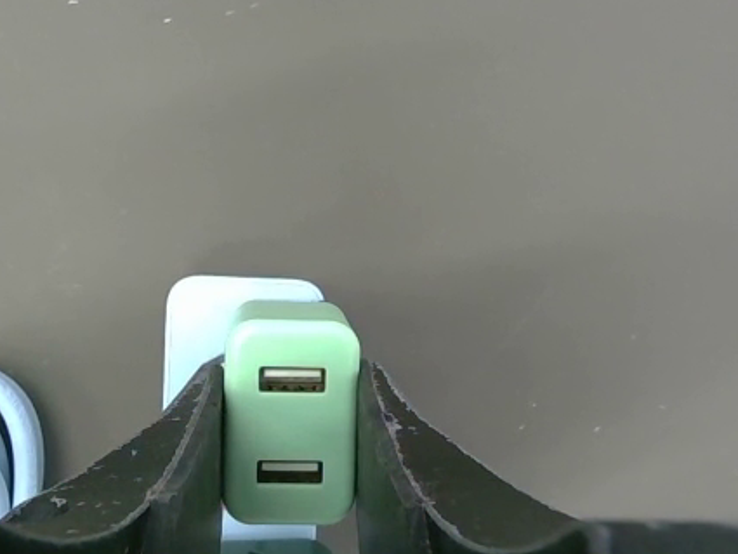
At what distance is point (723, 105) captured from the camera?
9.96 inches

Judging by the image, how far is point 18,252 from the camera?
19.3 cm

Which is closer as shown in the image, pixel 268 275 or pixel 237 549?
pixel 237 549

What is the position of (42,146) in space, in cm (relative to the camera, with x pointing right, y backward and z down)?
(-9.7, -19.4, -3.9)

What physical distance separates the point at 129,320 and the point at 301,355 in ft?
0.303

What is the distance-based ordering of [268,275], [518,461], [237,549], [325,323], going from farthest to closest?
[518,461] → [268,275] → [237,549] → [325,323]

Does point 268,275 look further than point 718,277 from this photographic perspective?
No

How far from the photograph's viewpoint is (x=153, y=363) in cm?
20.3

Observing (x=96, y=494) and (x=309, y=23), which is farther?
(x=309, y=23)

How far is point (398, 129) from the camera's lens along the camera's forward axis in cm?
22.2

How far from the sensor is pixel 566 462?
9.48 inches

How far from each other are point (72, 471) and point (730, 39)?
26.7 cm

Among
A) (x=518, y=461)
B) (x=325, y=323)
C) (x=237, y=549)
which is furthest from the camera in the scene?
(x=518, y=461)

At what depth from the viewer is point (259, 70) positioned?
0.690ft

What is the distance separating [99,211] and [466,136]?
4.69 inches

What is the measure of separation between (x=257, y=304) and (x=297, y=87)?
0.093 m

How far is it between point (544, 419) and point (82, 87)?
7.24 inches

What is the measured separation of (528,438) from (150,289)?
0.446ft

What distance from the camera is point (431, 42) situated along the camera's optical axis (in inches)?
8.83

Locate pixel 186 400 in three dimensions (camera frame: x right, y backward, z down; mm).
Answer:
(-33, -119, 22)

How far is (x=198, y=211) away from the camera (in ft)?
0.677

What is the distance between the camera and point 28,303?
0.194 metres

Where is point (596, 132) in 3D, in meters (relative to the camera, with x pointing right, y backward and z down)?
(0.077, -0.240, -0.049)
